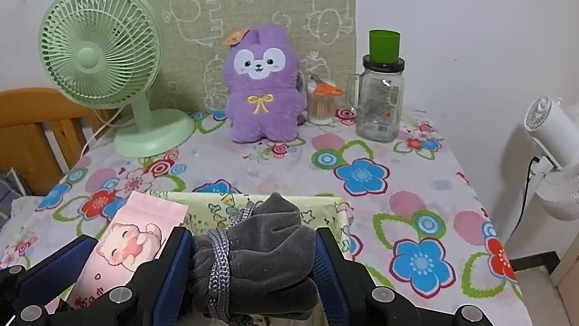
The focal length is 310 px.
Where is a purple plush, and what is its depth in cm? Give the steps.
Position in the image: (266, 104)
Edges: (228, 86), (295, 81)
Span in pixels = √((295 - 228)² + (86 - 81)²) = 67 px
Real span ≈ 12.0 cm
Distance from the camera = focal length · real span / span in pixels = 310 · 12.0 / 67 = 55.5 cm
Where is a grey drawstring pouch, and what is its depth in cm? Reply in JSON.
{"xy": [252, 267], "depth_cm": 10.8}
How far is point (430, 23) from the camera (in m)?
0.508
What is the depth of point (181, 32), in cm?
60.0
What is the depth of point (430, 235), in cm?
32.5
